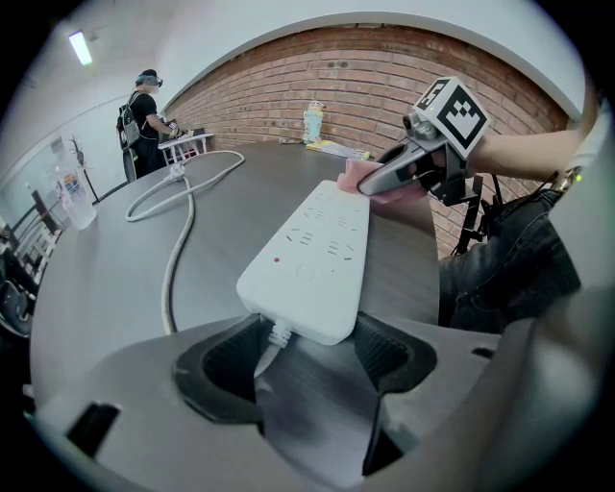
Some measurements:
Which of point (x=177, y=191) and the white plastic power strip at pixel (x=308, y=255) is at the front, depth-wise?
the white plastic power strip at pixel (x=308, y=255)
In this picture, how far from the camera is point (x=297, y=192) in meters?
~0.257 m
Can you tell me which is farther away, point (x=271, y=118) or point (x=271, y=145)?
point (x=271, y=118)
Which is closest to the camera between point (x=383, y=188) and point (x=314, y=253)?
point (x=314, y=253)
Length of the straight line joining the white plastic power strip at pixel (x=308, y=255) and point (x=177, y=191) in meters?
~0.327 m
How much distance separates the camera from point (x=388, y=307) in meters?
~0.119 m
